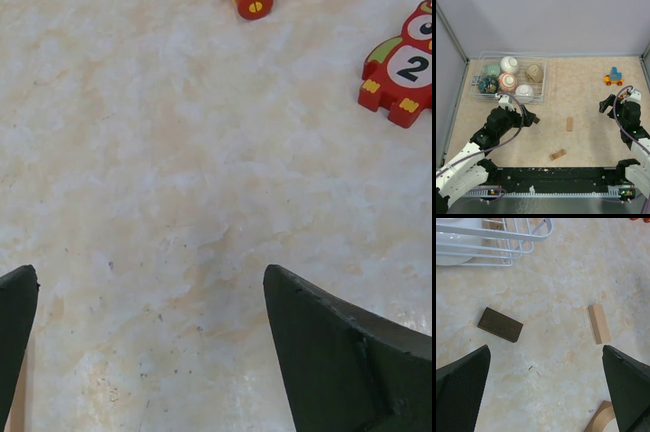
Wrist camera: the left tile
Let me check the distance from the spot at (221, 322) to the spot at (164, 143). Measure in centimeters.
Looks like 14.3 cm.
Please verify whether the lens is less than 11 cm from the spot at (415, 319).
no
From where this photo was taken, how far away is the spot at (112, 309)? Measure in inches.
Somewhere near 11.0 in.
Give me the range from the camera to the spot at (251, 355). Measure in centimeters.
Around 24.9 cm.
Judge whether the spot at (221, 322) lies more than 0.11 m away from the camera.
yes
